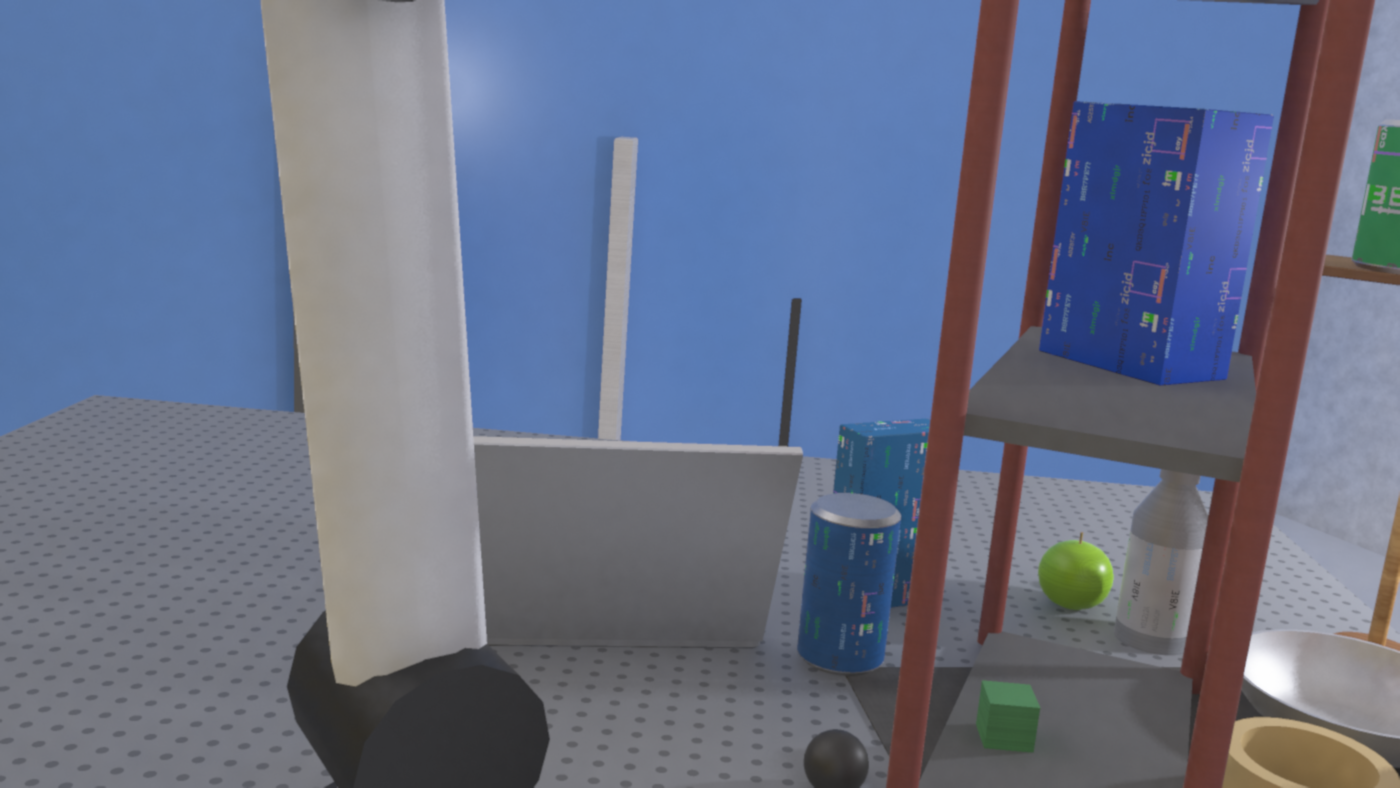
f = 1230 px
What's the z-distance of the can @ x=848, y=583 from the camera?
A: 2.043 metres
B: 3.104 metres
C: 0.885 metres
D: 1.344 metres
C
What's the z-distance of the laptop @ x=630, y=541 from the camera?
A: 0.862 metres
B: 0.469 metres
A
What's the z-distance of the box @ x=1154, y=239 from the camera?
A: 3.263 metres
B: 1.546 metres
C: 0.733 metres
D: 6.884 metres
C
